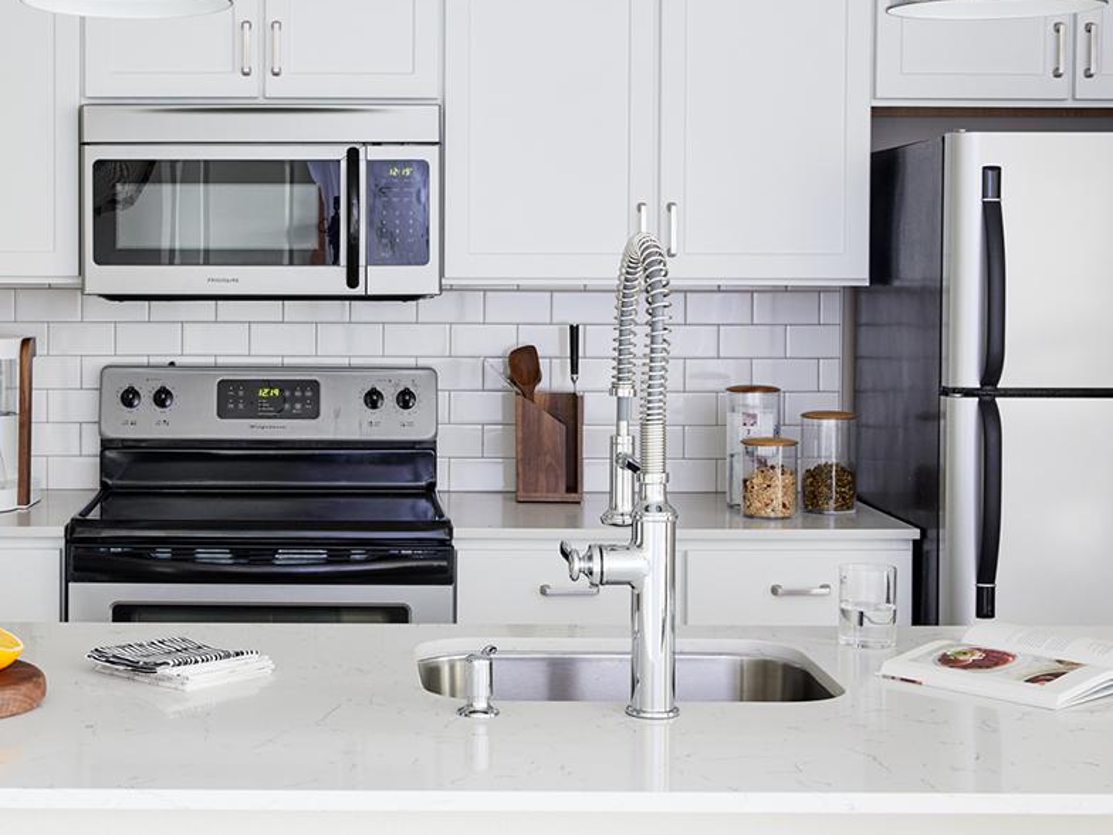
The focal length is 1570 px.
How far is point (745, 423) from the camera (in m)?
3.93
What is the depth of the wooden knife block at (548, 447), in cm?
395.5
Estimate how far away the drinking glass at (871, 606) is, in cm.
238.7
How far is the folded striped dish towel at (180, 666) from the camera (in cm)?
220.9
